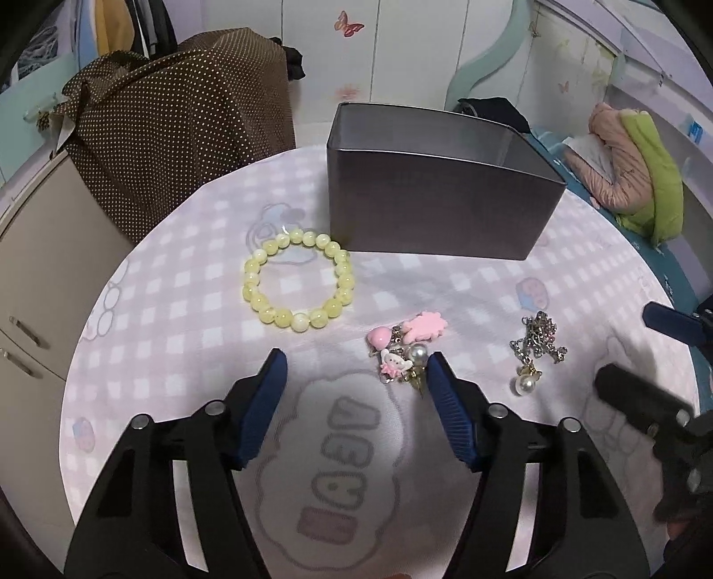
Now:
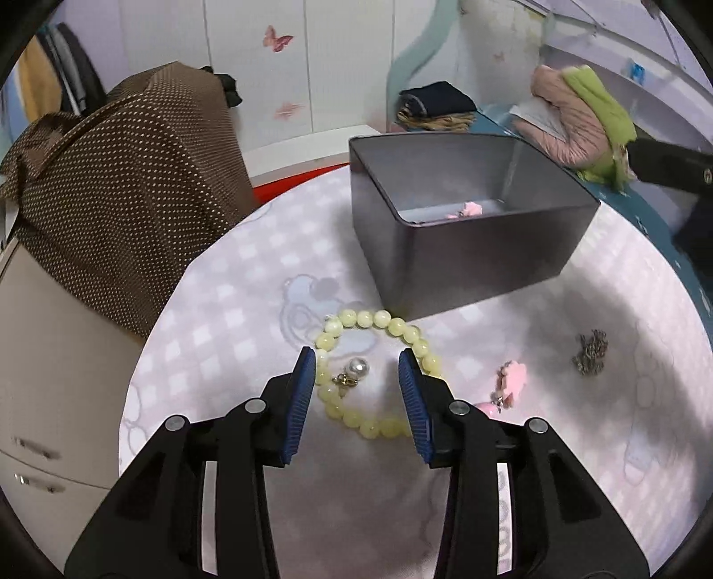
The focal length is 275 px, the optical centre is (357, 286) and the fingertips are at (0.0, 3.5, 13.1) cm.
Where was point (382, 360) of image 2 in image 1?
[311, 271]
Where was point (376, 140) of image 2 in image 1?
[366, 106]
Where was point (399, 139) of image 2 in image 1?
[389, 108]
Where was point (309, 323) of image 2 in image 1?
[269, 235]
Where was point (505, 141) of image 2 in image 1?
[497, 127]
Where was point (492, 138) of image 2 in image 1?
[480, 122]
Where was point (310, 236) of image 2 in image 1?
[302, 179]
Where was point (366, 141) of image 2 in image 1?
[354, 106]
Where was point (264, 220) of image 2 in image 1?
[272, 163]
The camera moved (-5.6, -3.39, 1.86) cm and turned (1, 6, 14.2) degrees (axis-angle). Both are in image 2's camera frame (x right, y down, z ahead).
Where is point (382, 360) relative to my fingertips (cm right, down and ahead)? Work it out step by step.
Match in image 1: (311, 271)
Lens distortion: small
With the camera's turn undone = (311, 271) rotated by (-1, -6, -14.2) degrees = (279, 291)
Parallax in x = 279 - 382 = -103 px
Pixels from centre = 279 - 357 = -78 px
Depth = (focal length * move right - pixels from centre * move ahead) / parallax = (275 * (-5.6) - (-78) * 1.86) / (-103) = (-1540 - (-145.08)) / (-103) = -1394.92 / (-103) = 13.5 cm
Right of the camera ~ 1.3 cm
Down from the camera ~ 3.8 cm
From the fingertips = (right, down, depth) - fingertips = (1.3, 3.8, 13.5) - (0.0, 3.5, 13.1) = (1.3, 0.3, 0.4) cm
Is that point where the fingertips would close? yes
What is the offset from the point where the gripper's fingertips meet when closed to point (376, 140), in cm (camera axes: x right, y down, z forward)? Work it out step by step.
Match in image 1: (366, 106)
Lens distortion: too large to triangulate
Depth by eye ~ 15.2 cm
Right of the camera ~ 1.2 cm
Down from the camera ~ -9.1 cm
From the fingertips = (right, down, depth) - fingertips = (1.2, -9.1, 15.2) - (0.0, 3.5, 13.1) = (1.2, -12.6, 2.1) cm
Is that point where the fingertips would close? no
